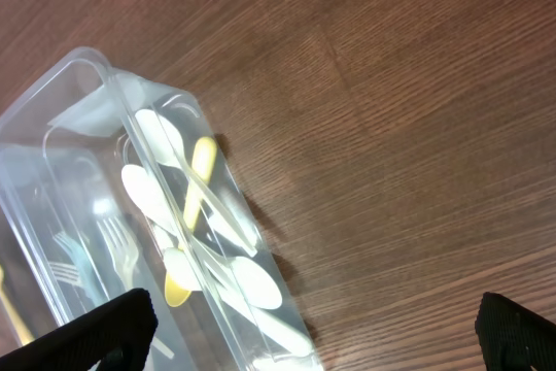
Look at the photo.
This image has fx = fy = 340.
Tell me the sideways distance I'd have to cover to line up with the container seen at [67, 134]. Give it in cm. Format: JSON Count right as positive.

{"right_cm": -22.0}

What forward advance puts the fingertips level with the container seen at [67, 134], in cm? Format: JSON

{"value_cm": 21.0}

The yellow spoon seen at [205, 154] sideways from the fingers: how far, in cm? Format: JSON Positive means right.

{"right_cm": -9.5}

